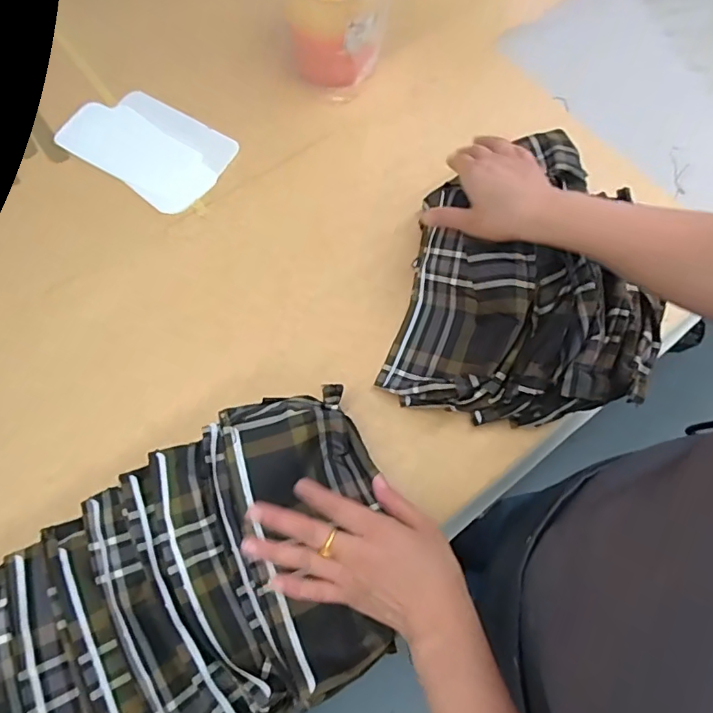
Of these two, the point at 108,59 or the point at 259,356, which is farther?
the point at 108,59

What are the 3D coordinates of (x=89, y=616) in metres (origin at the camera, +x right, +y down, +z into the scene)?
(-0.220, 0.213, 0.413)

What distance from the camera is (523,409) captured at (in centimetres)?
48.4

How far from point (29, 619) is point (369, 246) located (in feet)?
1.563

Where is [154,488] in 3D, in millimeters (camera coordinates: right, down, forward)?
(-179, 117, 446)

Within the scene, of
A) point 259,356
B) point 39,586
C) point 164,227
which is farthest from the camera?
point 164,227

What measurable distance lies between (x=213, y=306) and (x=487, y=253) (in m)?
0.297

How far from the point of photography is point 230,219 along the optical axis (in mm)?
594

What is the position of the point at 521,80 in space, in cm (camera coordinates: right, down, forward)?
(22.6, -37.9, 68.9)

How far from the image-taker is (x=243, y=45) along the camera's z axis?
26.36 inches

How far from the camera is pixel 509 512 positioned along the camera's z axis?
2.337ft

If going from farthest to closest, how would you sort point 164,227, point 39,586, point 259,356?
point 164,227
point 259,356
point 39,586

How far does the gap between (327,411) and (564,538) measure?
0.216 meters

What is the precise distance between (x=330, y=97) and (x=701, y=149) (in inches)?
19.30

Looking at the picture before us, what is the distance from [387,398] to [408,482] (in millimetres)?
86

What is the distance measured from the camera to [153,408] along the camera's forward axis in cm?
53.0

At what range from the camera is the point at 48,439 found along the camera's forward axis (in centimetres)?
52.4

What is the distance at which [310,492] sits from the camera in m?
0.406

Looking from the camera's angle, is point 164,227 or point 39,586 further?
point 164,227

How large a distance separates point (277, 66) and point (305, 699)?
2.292 ft

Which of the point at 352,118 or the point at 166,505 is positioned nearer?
the point at 166,505

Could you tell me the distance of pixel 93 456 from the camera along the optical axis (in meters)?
0.515

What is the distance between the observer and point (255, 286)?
1.849 feet
